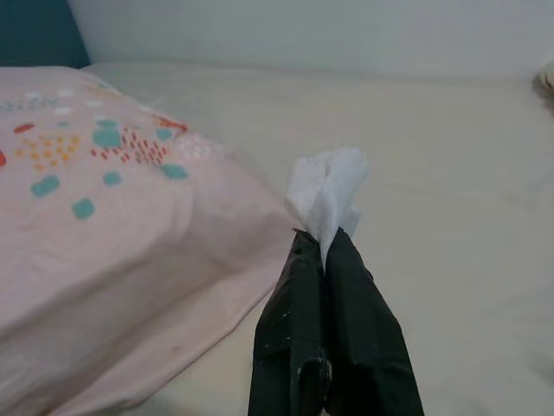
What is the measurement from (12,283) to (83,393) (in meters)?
0.110

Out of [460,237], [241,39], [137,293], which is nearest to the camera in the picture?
[137,293]

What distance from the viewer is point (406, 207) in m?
0.485

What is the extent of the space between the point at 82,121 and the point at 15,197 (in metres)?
0.114

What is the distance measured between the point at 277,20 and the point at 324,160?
0.896m

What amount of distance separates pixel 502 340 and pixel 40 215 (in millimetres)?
422

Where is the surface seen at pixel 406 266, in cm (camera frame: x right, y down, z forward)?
(14.2, 6.8, 40.5)

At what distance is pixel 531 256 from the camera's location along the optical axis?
0.407m

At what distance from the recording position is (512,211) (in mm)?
470

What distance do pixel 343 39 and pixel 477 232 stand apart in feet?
2.024

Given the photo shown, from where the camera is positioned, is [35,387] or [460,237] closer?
[35,387]

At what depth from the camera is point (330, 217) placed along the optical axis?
92 millimetres

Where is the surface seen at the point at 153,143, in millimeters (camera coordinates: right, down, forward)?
(-134, -66, 370)

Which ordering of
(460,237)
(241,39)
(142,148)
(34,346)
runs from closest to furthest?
(34,346)
(142,148)
(460,237)
(241,39)

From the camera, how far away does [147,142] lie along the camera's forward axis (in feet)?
1.205

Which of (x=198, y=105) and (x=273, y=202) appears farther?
(x=198, y=105)

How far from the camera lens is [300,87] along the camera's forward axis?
81.9 centimetres

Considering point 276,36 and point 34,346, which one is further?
point 276,36

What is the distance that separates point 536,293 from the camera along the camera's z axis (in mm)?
368

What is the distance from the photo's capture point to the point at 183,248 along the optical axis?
1.048ft

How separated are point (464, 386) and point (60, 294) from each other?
0.331 metres

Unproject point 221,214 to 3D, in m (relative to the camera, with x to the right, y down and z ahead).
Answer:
(-0.059, 0.007, 0.345)

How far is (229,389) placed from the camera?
1.022 ft
